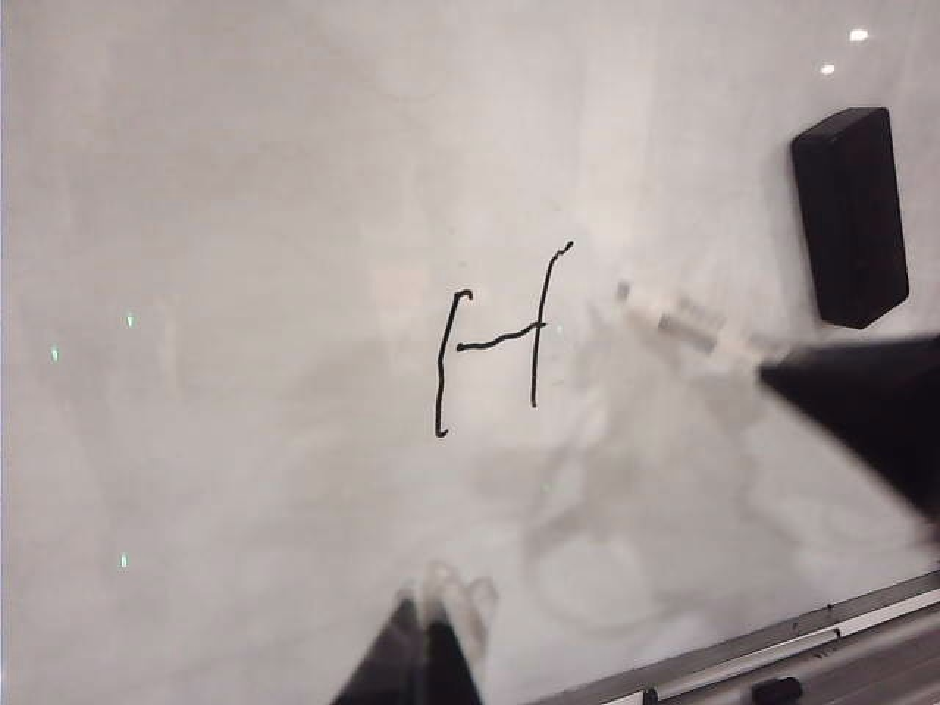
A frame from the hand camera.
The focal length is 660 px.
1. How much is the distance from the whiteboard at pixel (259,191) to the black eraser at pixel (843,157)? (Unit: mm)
307 millimeters.
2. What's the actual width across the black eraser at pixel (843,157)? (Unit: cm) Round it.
5 centimeters.
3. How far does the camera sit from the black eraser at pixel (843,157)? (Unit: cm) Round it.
37 centimeters.
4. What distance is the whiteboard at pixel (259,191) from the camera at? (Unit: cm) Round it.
27 centimeters.
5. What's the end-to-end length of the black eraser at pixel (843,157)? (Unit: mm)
127 millimeters.
